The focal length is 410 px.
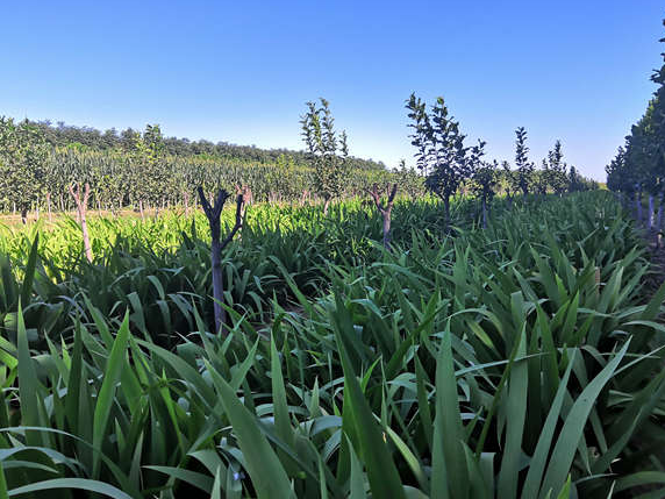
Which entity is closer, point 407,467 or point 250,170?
point 407,467

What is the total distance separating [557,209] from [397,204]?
145 inches

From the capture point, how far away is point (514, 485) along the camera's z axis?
0.82 metres

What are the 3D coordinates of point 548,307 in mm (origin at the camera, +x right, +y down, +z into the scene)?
(1098, 296, 2110)

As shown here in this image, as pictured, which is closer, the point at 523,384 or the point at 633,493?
the point at 523,384

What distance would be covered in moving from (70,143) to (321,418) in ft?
302

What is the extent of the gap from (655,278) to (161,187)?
24.1 metres

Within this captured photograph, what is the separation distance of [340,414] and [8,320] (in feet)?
6.64

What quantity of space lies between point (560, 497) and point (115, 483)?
910 mm

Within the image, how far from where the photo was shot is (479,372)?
136 cm

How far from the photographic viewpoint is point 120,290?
280 cm

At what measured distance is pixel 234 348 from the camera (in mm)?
1735

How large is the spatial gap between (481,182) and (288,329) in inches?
405

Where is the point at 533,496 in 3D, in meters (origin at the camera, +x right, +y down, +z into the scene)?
(0.38, 0.46, 0.78)

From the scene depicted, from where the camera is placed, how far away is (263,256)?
13.1 feet

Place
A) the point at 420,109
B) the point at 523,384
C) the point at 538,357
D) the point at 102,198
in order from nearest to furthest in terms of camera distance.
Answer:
the point at 523,384 → the point at 538,357 → the point at 420,109 → the point at 102,198

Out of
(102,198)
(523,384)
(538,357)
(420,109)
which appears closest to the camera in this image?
(523,384)

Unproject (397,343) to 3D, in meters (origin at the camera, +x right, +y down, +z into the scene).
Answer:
(0.24, 0.36, 1.55)

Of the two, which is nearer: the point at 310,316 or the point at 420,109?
the point at 310,316

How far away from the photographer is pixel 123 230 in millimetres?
6965

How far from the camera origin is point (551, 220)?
577 cm

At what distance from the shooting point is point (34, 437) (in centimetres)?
91

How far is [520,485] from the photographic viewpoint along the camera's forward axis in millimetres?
1052
